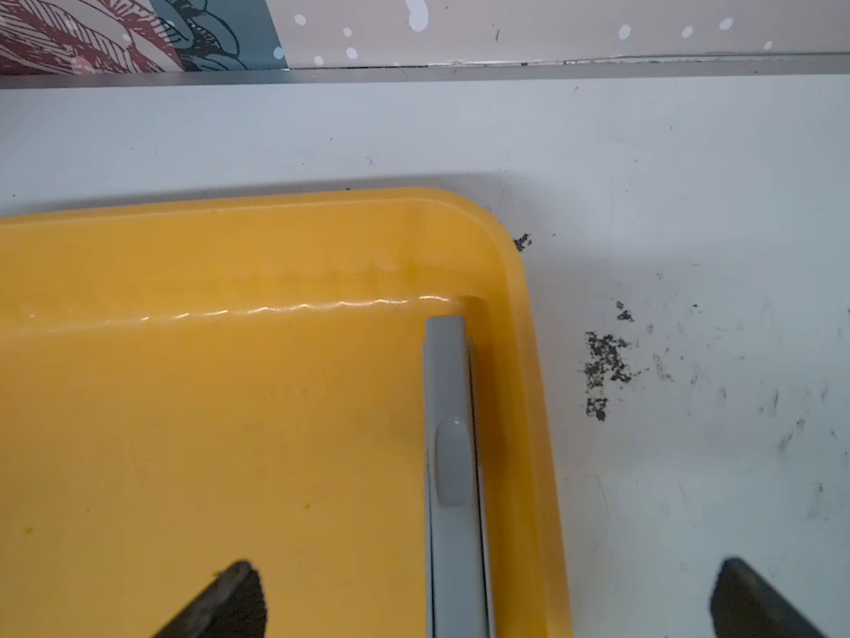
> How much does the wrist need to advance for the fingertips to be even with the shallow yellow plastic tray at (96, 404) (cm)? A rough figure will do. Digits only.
15
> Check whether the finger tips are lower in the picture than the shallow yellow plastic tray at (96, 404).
yes
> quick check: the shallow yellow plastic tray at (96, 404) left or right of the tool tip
left
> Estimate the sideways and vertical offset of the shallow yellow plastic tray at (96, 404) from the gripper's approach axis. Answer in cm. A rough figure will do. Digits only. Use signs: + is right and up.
(-21, -7)
